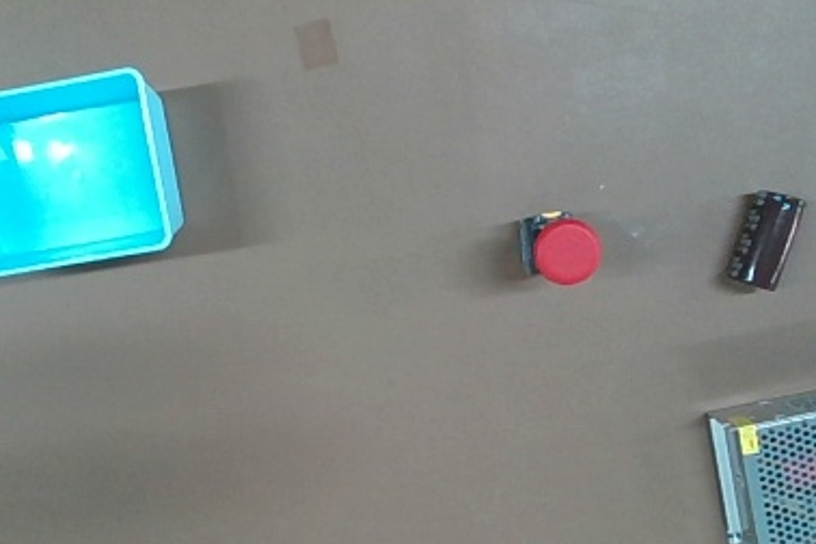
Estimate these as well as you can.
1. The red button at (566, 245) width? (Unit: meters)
approx. 0.037 m
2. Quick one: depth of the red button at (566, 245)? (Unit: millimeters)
approx. 485 mm
